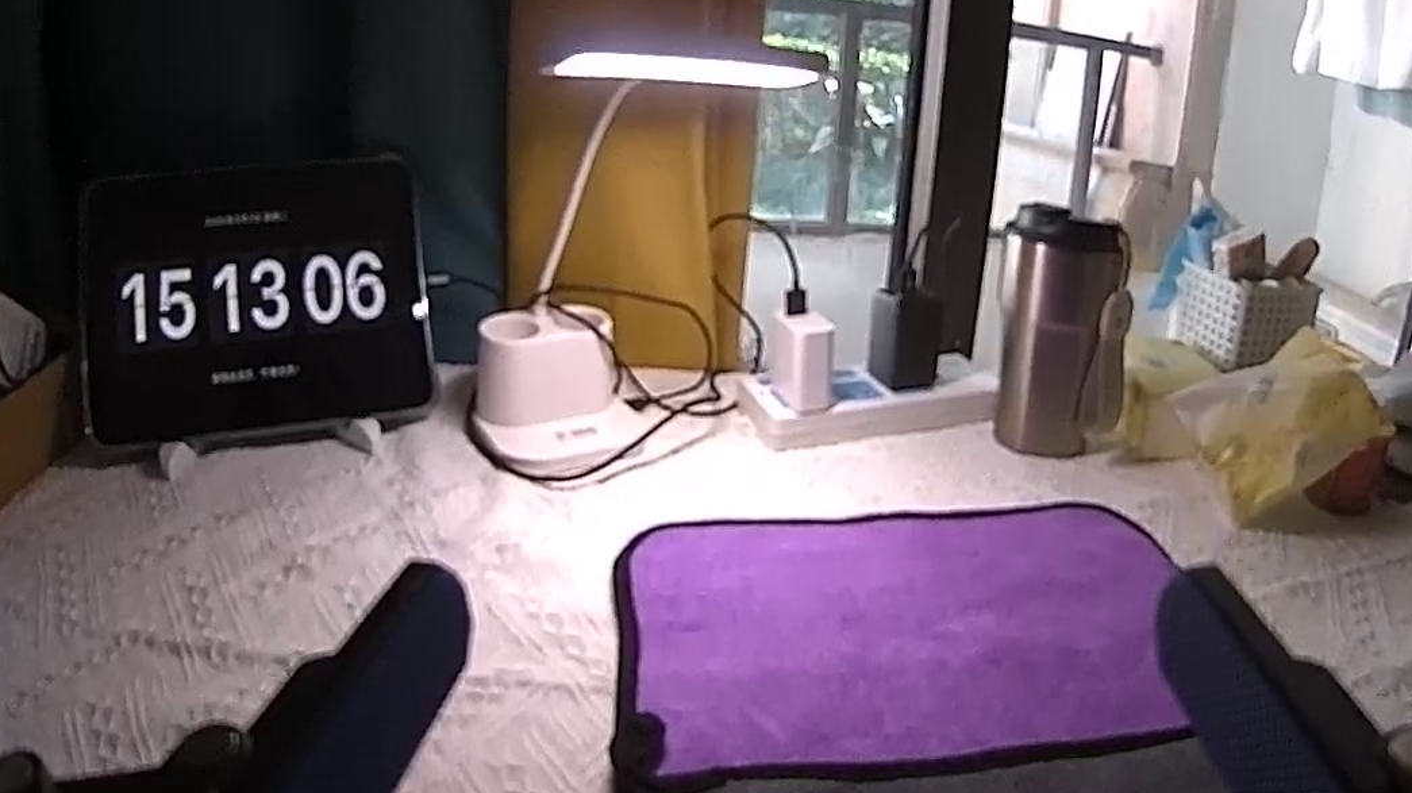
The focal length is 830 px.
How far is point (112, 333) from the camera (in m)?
0.393
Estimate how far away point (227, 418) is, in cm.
43.4
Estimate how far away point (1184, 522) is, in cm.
47.7
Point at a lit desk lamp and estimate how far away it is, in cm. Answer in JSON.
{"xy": [554, 412], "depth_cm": 52.6}
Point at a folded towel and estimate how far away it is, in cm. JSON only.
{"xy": [892, 642], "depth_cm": 36.0}
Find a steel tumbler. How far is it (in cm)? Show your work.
Pixel: (1061, 331)
Edges: (1003, 328), (1125, 334)
Span in the image = sqrt((1125 - 1003)**2 + (334 - 328)**2) = 122 px
True span ~ 8.2 cm
Depth = focal length * true span / span in the image = 830 * 8.2 / 122 = 55.8 cm
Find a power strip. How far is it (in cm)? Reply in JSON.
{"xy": [851, 399], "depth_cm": 57.3}
